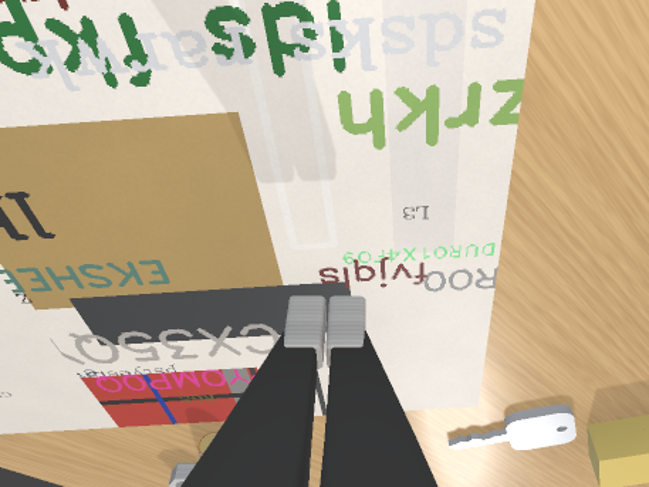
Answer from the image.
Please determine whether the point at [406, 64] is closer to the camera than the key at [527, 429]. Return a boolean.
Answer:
True
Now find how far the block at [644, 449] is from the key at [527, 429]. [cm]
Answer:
4.2 centimetres.
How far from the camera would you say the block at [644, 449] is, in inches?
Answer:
7.5 inches.
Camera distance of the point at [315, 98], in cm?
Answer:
11.3 centimetres.
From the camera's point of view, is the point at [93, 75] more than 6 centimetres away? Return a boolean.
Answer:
True
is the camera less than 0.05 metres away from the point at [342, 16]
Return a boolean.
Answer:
False
